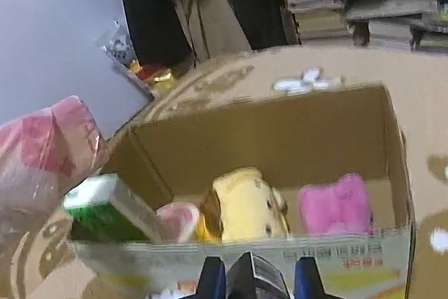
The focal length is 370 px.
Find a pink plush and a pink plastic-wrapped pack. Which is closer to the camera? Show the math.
Pink plush: pixel (339, 206), depth ~ 28.5 cm
Pink plastic-wrapped pack: pixel (14, 179), depth ~ 14.7 cm
Compare the depths: 14.7 < 28.5
Answer: pink plastic-wrapped pack
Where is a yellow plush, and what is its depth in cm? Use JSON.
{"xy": [242, 206], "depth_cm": 30.0}
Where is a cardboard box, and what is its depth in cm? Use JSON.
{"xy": [322, 136], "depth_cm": 32.1}
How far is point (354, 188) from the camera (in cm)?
29.7
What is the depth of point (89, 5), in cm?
115.1
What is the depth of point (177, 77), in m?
1.30
